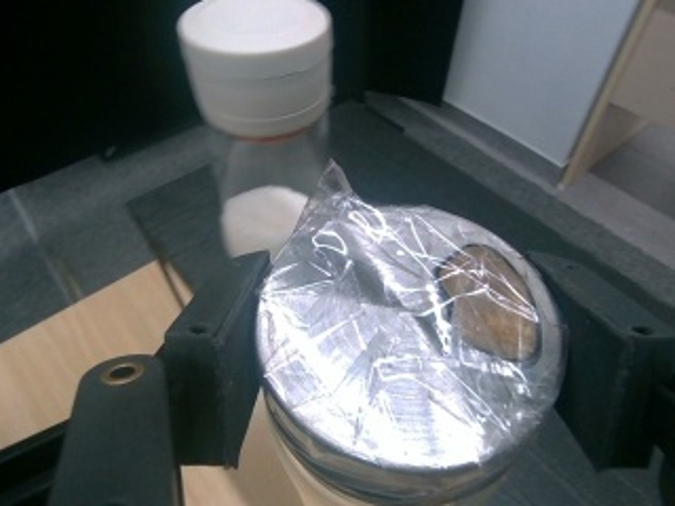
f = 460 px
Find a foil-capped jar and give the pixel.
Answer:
x=406, y=348
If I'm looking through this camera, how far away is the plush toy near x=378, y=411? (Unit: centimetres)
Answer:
I don't see any plush toy in this image.
